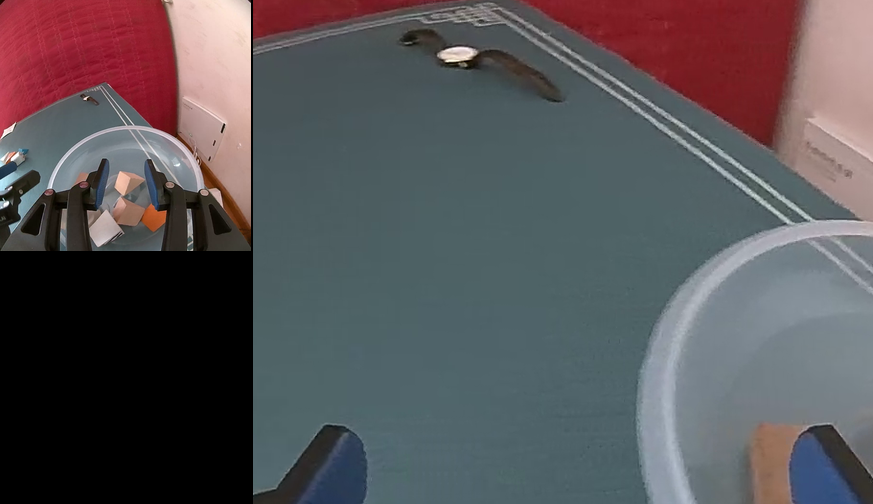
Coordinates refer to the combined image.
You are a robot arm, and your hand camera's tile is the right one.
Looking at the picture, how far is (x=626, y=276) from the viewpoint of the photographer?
27.1 centimetres

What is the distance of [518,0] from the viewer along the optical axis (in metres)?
0.60

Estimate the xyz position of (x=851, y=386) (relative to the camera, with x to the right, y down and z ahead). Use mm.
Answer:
(120, 56, 223)

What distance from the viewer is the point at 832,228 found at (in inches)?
9.80

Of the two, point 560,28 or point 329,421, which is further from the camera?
point 560,28

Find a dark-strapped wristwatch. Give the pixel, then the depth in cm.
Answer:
[480,62], 44.8 cm

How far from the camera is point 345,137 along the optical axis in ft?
1.19

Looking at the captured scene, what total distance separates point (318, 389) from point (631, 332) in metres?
0.13

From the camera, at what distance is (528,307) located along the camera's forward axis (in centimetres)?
25.3

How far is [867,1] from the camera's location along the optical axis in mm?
752

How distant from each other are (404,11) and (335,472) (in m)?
0.57

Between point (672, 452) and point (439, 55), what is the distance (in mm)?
386

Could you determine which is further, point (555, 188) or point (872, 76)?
point (872, 76)

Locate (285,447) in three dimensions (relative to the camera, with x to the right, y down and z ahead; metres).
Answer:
(-0.101, 0.070, 0.190)

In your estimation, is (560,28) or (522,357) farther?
(560,28)

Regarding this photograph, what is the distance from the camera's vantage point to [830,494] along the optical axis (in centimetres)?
9.0

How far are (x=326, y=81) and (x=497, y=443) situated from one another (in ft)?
1.13

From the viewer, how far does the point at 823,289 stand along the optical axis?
25.2cm
